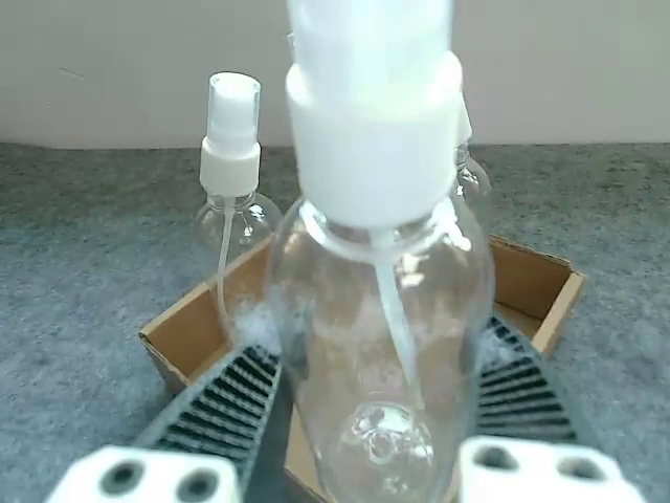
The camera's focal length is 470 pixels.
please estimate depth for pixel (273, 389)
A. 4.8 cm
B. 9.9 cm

B

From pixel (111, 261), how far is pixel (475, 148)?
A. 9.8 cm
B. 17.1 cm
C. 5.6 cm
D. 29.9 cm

D

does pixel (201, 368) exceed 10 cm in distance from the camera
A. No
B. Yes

B

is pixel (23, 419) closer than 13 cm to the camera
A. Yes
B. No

B

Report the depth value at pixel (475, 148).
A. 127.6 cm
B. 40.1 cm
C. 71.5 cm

B

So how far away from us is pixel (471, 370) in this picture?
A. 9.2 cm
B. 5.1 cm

A

